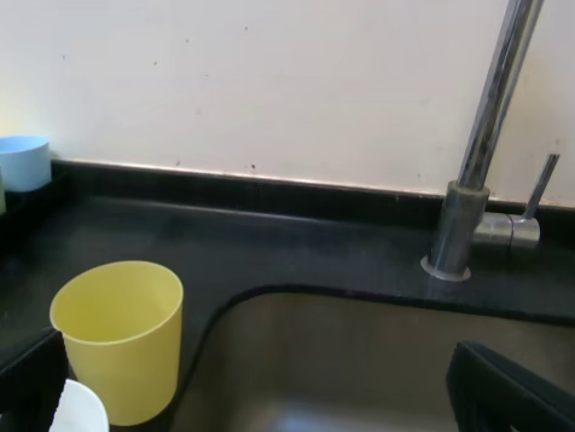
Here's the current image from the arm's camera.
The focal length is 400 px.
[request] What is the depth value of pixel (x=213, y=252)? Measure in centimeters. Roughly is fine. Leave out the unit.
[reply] 43
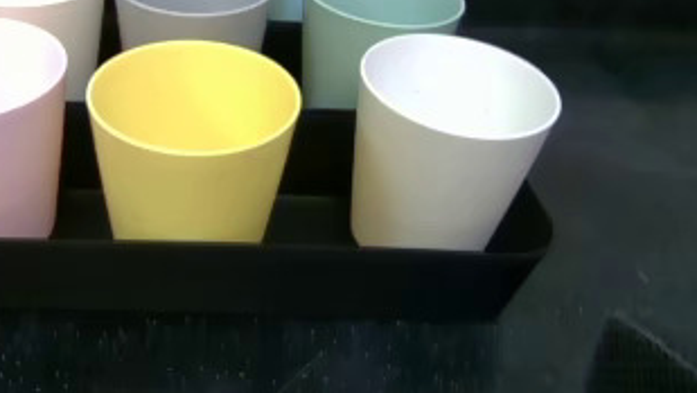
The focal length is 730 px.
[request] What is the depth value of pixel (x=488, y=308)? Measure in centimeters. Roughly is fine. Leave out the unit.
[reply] 30
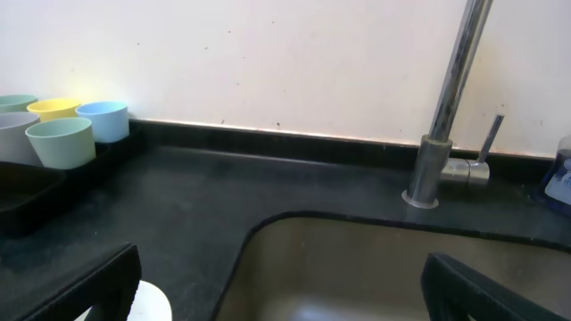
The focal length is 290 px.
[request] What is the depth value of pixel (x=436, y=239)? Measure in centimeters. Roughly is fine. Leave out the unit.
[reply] 37
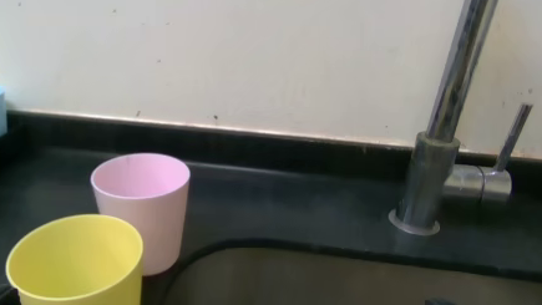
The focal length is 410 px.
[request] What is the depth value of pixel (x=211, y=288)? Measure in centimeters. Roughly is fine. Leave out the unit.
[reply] 36
